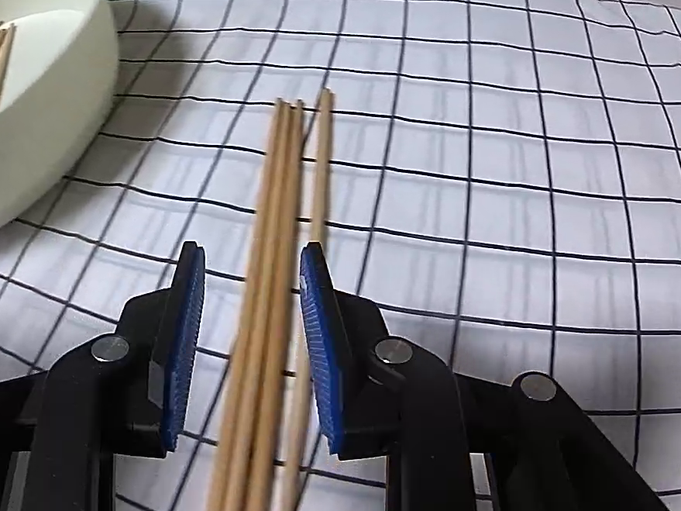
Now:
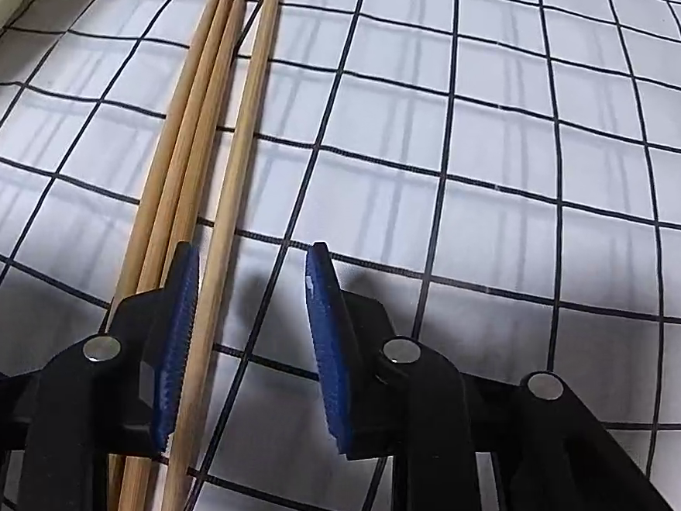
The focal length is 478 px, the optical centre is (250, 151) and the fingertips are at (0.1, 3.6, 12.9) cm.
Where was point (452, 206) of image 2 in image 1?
[473, 265]
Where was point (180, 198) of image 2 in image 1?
[275, 275]
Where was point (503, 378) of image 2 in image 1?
[495, 378]
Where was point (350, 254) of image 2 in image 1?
[400, 305]
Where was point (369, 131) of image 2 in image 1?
[410, 213]
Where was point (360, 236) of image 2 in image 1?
[408, 293]
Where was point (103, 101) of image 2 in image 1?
[200, 200]
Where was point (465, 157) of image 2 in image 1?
[481, 227]
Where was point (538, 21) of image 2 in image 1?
[537, 105]
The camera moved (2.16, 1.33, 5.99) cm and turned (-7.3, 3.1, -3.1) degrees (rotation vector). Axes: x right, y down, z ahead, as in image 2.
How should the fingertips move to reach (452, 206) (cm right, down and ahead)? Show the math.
In image 1: (473, 265)
Lens distortion: too large to triangulate
Depth by eye ≈ 15.4 cm
Right of the camera ≈ 7.0 cm
Down from the camera ≈ 1.9 cm
Offset = (right, down, depth) - fingertips = (7.0, 1.9, 15.4) - (0.1, 3.6, 12.9) = (6.9, -1.7, 2.5) cm
Would the fingertips close on that exact spot? no
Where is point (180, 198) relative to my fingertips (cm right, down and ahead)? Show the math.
In image 1: (275, 275)
Lens distortion: small
Without the rotation = (275, 275) rotated by (7.3, -3.1, 3.1) degrees = (244, 212)
Parallax in x = 244 - 180 = 64 px
Pixels from centre = 244 - 250 = -6 px
Depth = (focal length × move right - pixels from centre × move ahead) / parallax = (478 × 2.16 - (-6) × 5.99) / 64 = (1032.48 - (-35.94)) / 64 = 1068.42 / 64 = 16.7 cm
Right of the camera = (x - centre x) × depth / focal length = (180 - 250) × 16.7 / 478 = -2.4 cm
Down from the camera = (y - centre y) × depth / focal length = (198 - 151) × 16.7 / 478 = 1.6 cm
Offset = (right, down, depth) - fingertips = (-2.4, 1.6, 16.7) - (0.1, 3.6, 12.9) = (-2.5, -2.0, 3.8) cm
Would the fingertips close on that exact spot? no
